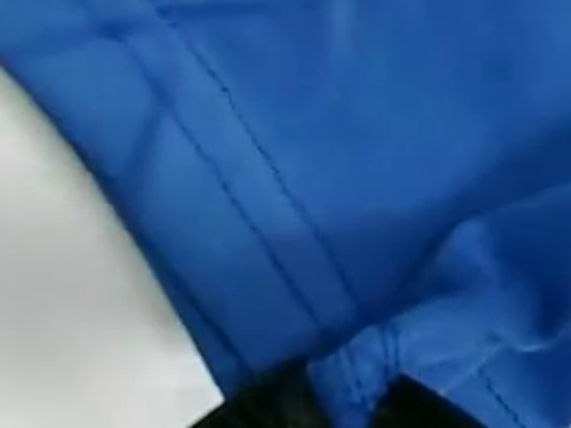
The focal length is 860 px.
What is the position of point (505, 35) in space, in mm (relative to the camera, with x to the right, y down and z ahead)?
(33, -27, 127)

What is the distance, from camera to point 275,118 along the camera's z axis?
13.2 centimetres

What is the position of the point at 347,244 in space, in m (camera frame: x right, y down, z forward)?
(0.010, 0.005, 0.137)

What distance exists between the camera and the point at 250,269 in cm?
13.9

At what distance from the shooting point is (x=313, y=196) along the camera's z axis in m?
0.14

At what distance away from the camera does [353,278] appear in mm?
138

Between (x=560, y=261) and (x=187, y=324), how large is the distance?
0.202ft

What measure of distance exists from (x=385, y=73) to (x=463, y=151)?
0.02m

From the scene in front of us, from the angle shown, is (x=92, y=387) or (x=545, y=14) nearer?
(x=545, y=14)

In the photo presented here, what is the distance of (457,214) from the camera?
135 millimetres

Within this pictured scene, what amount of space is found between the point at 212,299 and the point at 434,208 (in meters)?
0.04

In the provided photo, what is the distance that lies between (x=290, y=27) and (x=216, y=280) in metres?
0.04

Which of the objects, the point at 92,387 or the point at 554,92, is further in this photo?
the point at 92,387

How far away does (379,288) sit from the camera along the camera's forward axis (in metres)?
0.14

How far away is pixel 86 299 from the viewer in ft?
0.50

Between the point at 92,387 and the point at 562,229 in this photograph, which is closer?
the point at 562,229

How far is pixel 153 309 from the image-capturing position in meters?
0.15

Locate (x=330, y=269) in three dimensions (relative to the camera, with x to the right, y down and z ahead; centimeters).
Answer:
(0.7, 0.9, 13.8)

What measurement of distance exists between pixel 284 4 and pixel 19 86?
4.1 centimetres

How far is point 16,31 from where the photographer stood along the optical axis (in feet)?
0.42
